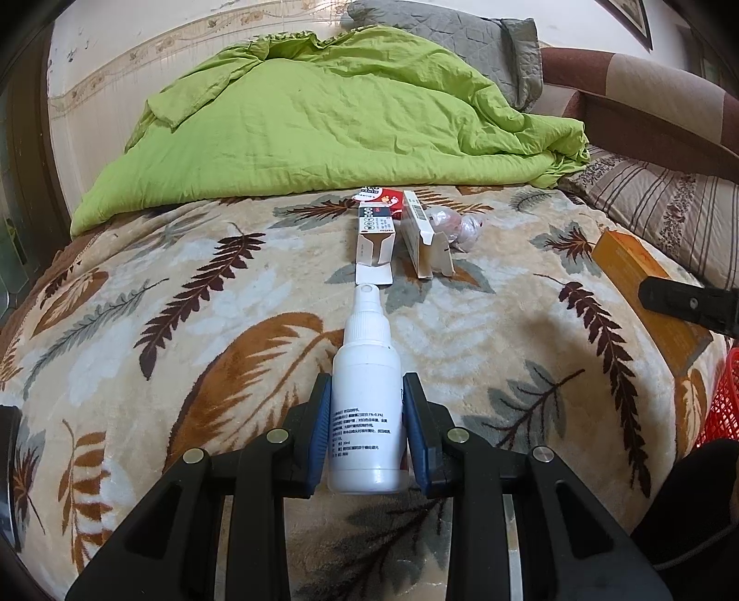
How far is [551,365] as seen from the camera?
0.17m

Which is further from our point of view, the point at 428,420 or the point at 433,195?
the point at 433,195

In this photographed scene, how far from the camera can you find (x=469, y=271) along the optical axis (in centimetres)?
27.5

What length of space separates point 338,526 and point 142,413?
0.14m

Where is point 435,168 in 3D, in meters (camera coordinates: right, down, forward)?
(0.126, -0.262, 0.477)

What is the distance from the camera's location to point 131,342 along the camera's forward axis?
17.9 centimetres

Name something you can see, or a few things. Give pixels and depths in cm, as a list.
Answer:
- green quilt (324, 120): 48.0 cm
- white spray bottle (366, 407): 9.6 cm
- crumpled plastic wrapper (455, 224): 28.2 cm
- leaf-patterned blanket (162, 324): 20.0 cm

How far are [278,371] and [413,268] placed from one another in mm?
165

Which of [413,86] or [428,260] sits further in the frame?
[413,86]

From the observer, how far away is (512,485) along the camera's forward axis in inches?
2.39

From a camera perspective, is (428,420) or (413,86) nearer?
(428,420)

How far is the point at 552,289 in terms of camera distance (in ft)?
0.81

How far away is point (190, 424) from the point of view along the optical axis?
0.13 m

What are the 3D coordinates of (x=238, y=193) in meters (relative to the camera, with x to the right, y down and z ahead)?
(-0.234, -0.206, 0.446)

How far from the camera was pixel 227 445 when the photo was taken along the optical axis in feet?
0.42

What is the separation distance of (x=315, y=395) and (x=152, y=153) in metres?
0.62

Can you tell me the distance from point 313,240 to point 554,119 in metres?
0.64

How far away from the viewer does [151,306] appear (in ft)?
0.71
